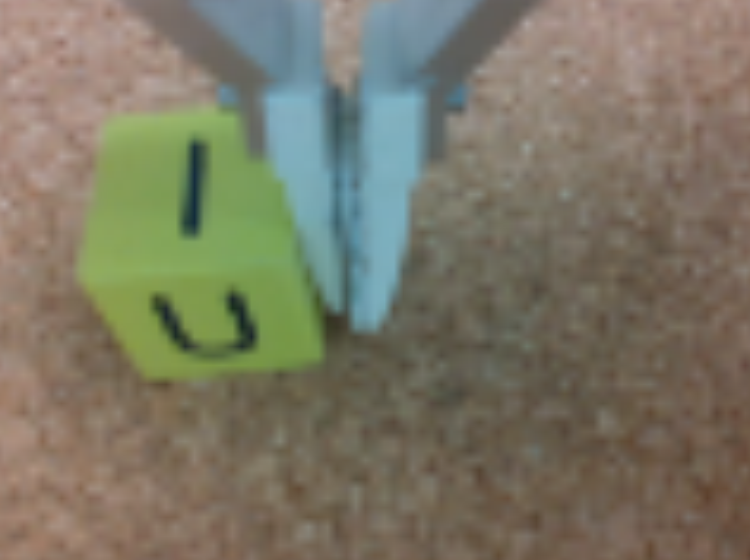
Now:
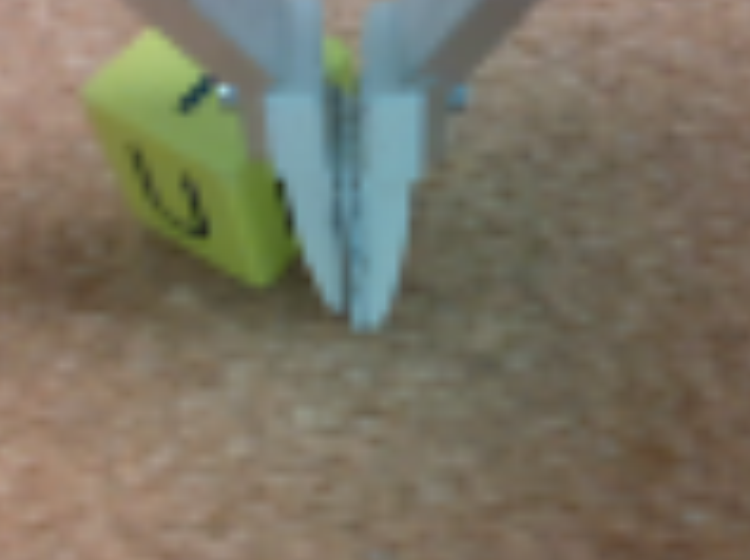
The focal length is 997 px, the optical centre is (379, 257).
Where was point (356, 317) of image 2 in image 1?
moved
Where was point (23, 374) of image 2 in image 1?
out of view
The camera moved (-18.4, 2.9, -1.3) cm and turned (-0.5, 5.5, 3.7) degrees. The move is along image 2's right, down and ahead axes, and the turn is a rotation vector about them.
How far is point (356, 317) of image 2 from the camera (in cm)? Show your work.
Match in image 1: it moved, so can't triangulate
Depth ≈ 19.0 cm
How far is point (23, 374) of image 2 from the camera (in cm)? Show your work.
Match in image 1: out of view, so can't triangulate
Depth ≈ 18.0 cm
